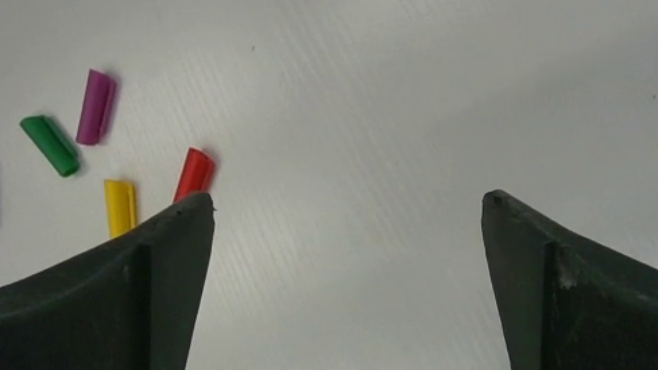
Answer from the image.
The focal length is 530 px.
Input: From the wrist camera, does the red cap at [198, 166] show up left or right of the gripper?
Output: For alignment with the red cap at [198, 166], the direction of travel is left.
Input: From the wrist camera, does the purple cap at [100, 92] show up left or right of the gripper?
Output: For alignment with the purple cap at [100, 92], the direction of travel is left.
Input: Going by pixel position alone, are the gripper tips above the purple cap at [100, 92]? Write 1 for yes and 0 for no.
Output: 0.
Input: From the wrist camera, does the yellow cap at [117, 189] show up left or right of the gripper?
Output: For alignment with the yellow cap at [117, 189], the direction of travel is left.
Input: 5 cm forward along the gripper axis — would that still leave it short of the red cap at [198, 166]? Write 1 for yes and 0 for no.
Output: 1
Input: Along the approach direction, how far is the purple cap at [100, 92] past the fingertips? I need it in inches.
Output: The approach depth from the fingertips to the purple cap at [100, 92] is about 4.9 in.
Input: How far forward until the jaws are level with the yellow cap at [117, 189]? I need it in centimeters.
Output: Along the gripper's pointing direction, the yellow cap at [117, 189] lies ahead of the fingertips by 8.1 cm.
